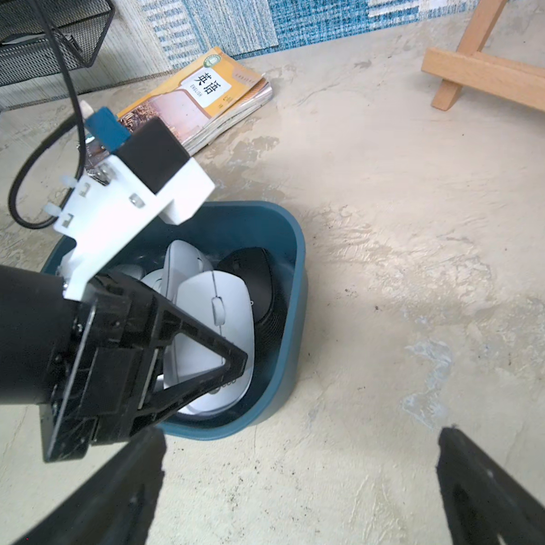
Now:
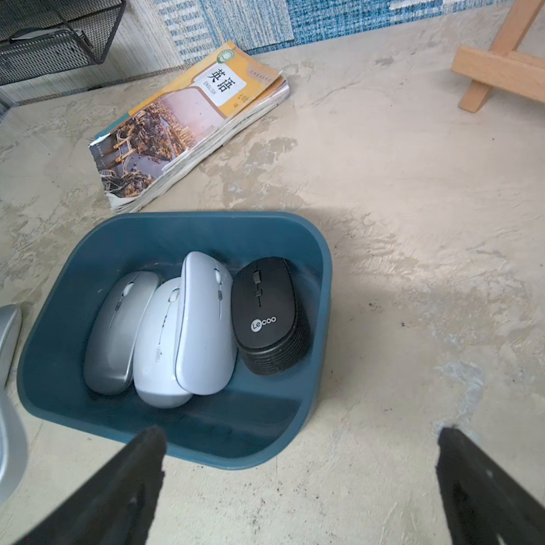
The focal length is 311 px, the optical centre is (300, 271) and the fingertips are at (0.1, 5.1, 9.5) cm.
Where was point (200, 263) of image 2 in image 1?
[183, 251]
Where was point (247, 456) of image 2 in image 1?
[226, 437]
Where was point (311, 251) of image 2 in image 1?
[287, 238]
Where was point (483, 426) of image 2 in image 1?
[450, 399]
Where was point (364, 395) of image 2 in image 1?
[339, 375]
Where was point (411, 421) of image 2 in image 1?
[383, 398]
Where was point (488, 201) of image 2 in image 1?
[457, 192]
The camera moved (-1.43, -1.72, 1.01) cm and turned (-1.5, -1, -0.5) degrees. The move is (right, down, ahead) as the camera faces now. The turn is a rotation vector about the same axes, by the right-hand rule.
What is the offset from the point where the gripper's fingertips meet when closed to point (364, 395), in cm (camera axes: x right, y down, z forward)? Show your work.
Match in image 1: (339, 375)
Lens distortion: small
Without the rotation = (339, 375) rotated by (1.5, 1, 0.5) degrees = (343, 367)
Disparity in y = 367 − 395 = -28 px
Pixels from centre = 367 − 271 = 96 px
Depth = (focal length × move down − pixels from centre × move ahead) / disparity = (311 × (-1.72) − 96 × 1.01) / (-28) = (-534.92 − 96.96) / (-28) = -631.88 / (-28) = 22.6 cm
Right of the camera ≈ 4.7 cm
Down from the camera ≈ 8.4 cm
From the fingertips = (right, down, depth) − fingertips = (4.7, 8.4, 22.6) − (0.1, 5.1, 9.5) = (4.6, 3.3, 13.1) cm
Between the fingers? no
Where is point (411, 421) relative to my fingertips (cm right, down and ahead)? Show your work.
Match in image 1: (383, 398)
Lens distortion: small
Without the rotation = (383, 398) rotated by (1.5, 1, 0.5) degrees = (387, 390)
Disparity in y = 390 − 421 = -31 px
Pixels from centre = 390 − 271 = 119 px
Depth = (focal length × move down − pixels from centre × move ahead) / disparity = (311 × (-1.72) − 119 × 1.01) / (-31) = (-534.92 − 120.19) / (-31) = -655.11 / (-31) = 21.1 cm
Right of the camera ≈ 7.6 cm
Down from the camera ≈ 9.5 cm
From the fingertips = (right, down, depth) − fingertips = (7.6, 9.5, 21.1) − (0.1, 5.1, 9.5) = (7.5, 4.4, 11.6) cm
Between the fingers? no
